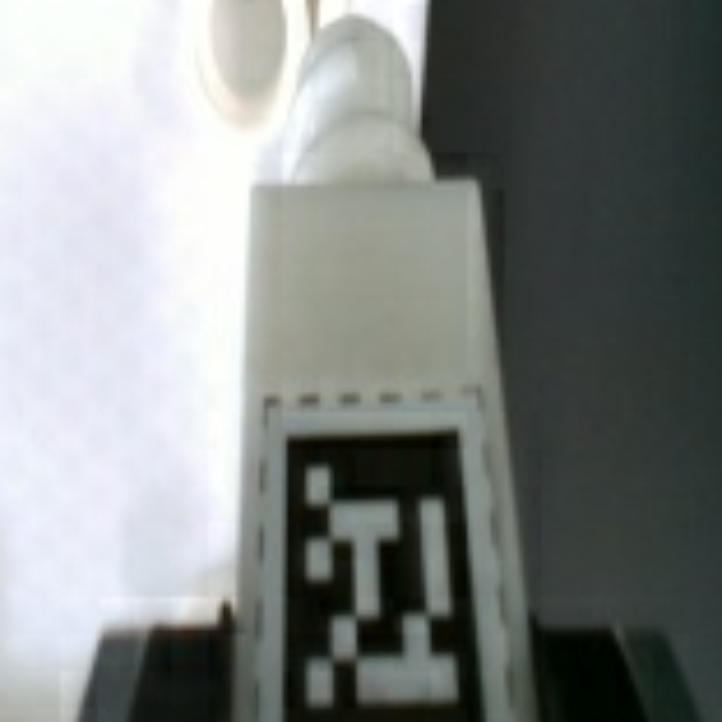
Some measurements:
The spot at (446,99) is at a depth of 0.22 m.
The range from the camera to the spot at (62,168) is 0.21 m.
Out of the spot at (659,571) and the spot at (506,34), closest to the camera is the spot at (506,34).
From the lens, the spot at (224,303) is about 0.22 m away.
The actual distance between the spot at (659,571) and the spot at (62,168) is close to 0.21 m.
